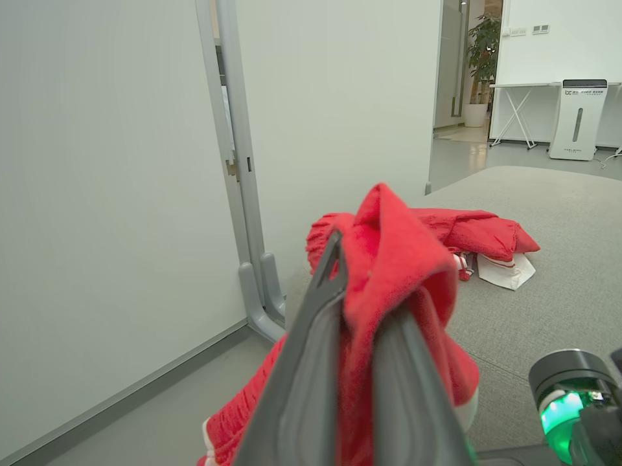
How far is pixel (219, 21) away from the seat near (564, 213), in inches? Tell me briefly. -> A string stretched from pixel (219, 21) to the seat near (564, 213) would measure 33.6 in.
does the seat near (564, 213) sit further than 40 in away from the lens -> No
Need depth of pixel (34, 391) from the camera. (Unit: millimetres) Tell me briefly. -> The camera is separated from pixel (34, 391) by 585 mm.
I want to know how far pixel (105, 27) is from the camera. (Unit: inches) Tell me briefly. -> The distance between the lens and pixel (105, 27) is 20.7 in.
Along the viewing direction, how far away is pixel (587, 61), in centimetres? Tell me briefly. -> Pixel (587, 61) has a depth from the camera of 251.8 cm.
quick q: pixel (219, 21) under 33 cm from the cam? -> No
